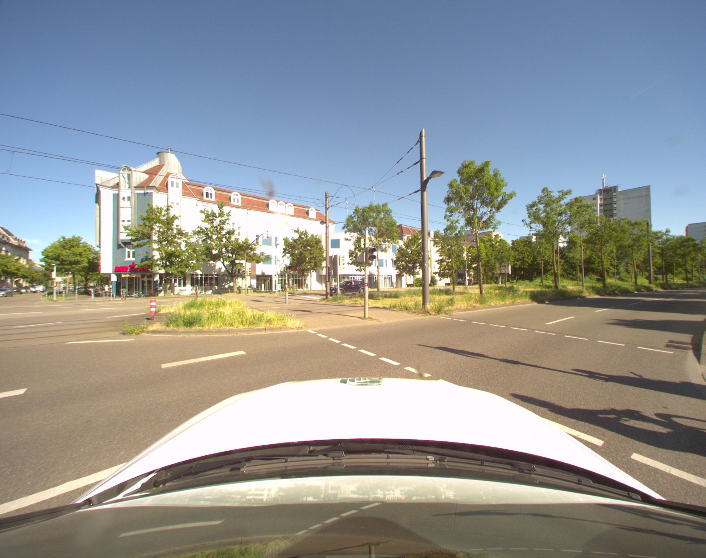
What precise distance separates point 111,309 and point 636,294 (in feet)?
133

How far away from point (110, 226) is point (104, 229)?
78 cm

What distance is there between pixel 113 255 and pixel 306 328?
128ft

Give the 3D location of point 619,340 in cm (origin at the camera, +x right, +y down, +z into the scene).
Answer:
(672, 161, 678)

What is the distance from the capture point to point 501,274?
59683 millimetres

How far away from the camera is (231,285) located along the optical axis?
138ft

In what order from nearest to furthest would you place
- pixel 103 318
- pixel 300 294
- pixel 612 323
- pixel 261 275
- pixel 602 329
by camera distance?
1. pixel 602 329
2. pixel 612 323
3. pixel 103 318
4. pixel 300 294
5. pixel 261 275

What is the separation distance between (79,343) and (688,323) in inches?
738

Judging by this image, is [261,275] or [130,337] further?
[261,275]

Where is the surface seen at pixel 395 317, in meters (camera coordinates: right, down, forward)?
(1.49, 1.60, 10.61)

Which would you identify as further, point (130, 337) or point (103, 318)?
point (103, 318)

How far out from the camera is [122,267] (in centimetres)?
3349

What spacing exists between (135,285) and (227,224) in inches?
608

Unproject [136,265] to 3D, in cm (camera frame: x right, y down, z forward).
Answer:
(-2810, -150, 3349)

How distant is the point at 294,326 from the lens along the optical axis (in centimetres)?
849

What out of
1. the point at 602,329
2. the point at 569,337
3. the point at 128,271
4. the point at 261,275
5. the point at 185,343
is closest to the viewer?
the point at 185,343

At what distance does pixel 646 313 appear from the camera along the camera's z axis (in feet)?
38.7

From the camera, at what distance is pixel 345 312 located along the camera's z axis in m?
12.2

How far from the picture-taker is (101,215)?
33.0m

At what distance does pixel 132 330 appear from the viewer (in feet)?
24.6

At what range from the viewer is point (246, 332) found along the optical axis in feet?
25.1

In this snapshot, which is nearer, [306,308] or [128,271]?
[306,308]

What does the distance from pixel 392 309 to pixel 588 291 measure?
62.8ft
